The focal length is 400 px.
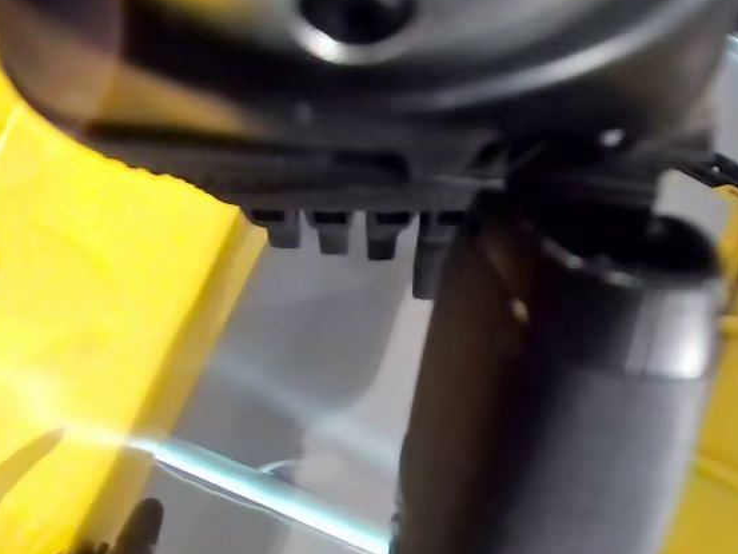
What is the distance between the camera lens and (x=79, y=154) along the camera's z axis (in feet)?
0.428

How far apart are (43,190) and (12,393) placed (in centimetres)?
7.4

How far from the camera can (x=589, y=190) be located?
0.177 ft

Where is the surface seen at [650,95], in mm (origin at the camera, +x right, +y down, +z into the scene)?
(35, -22, 50)

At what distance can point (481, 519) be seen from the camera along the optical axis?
0.183 feet

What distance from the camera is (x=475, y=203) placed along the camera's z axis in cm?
6.2

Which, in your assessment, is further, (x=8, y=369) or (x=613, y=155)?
(x=8, y=369)

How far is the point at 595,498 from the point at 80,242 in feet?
0.537

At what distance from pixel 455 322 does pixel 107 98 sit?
5.5cm

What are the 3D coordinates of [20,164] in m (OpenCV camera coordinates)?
(-0.101, -0.032, 0.115)

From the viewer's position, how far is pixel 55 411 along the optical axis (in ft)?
0.529

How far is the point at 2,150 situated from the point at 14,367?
7.3 cm

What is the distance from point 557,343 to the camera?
4.8cm

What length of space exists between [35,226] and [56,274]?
0.067 feet

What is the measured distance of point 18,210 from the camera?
0.119 metres

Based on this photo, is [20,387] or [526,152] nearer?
[526,152]

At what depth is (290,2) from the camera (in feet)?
0.142

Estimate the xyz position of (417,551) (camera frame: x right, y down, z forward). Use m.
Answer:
(0.008, 0.047, 0.068)

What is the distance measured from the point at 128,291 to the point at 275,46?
160 mm

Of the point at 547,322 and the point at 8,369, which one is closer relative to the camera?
the point at 547,322

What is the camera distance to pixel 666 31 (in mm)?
46
